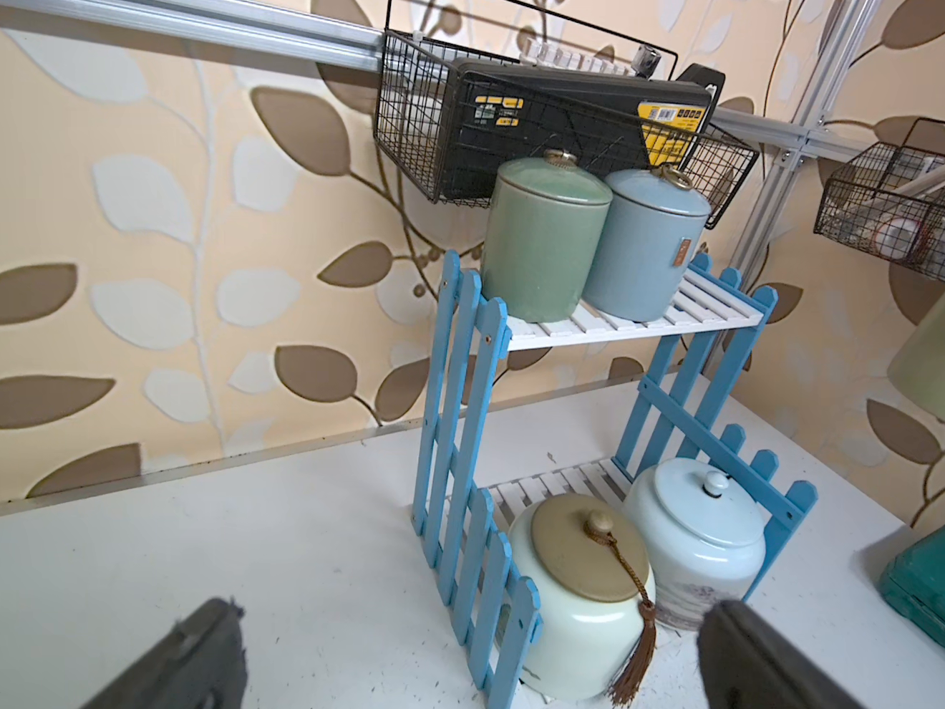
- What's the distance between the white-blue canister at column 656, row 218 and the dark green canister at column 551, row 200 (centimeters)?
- Roughly 8.6 centimeters.
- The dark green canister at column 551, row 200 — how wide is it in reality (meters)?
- Best guess: 0.075 meters.
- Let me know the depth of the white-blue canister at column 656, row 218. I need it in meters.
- About 0.332 meters from the camera.
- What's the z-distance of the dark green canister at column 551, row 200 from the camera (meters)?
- Around 0.297 meters.
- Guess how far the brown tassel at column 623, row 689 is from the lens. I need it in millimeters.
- The depth is 380 millimeters.
